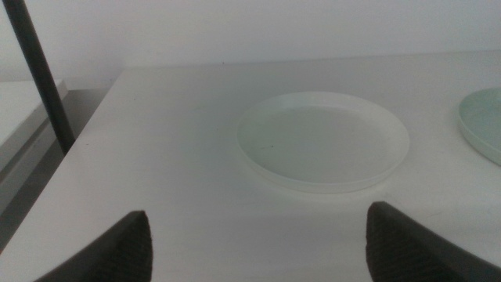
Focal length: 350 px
Operator: If this photo were printed and then turned round through a half circle, which side would the dark pole at (49, 86) be on, right or left?
Robot: right
Operator: Would panning the wrist camera slightly left bring the dark pole at (49, 86) nearer the image centre?
Robot: yes
